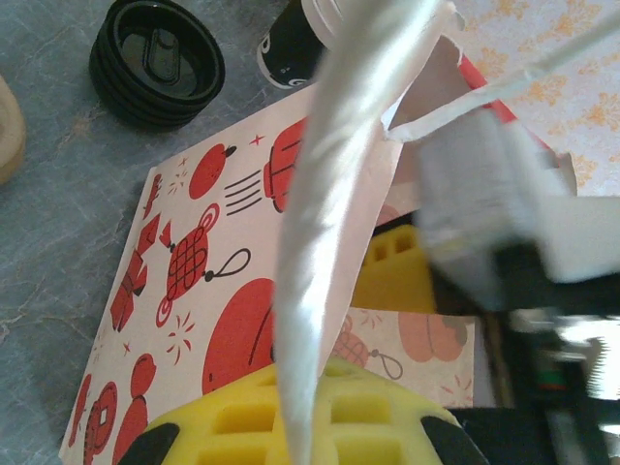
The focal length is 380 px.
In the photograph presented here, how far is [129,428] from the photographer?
168 millimetres

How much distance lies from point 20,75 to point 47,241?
0.409 feet

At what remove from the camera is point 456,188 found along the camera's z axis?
93mm

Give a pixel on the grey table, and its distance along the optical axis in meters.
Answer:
[58, 194], 0.276 meters

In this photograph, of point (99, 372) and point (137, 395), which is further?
point (99, 372)

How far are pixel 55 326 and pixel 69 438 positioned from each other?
0.236ft

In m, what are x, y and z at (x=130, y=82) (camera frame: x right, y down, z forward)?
(-0.122, -0.105, 0.263)

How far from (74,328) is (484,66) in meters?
0.696

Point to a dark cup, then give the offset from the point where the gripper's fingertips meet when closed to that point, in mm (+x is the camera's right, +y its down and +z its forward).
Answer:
[289, 46], offset (-18, -223, 290)

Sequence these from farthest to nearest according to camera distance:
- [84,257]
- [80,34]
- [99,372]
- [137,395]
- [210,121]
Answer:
[210,121] > [80,34] > [84,257] > [99,372] > [137,395]

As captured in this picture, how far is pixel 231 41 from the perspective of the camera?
1.345 ft

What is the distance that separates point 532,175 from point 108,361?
0.745 ft

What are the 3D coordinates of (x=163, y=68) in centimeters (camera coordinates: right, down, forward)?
(-11.0, -12.8, 29.3)

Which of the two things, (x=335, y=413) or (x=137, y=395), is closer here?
(x=335, y=413)

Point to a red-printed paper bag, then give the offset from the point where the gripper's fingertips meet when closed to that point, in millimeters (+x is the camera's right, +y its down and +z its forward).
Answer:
(204,270), offset (-44, -19, 69)

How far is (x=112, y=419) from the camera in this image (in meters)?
0.186

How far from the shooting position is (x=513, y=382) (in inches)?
4.70

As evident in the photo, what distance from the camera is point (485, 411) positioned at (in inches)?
4.57

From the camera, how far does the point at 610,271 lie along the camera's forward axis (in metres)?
0.076

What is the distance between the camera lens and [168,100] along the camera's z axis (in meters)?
0.277
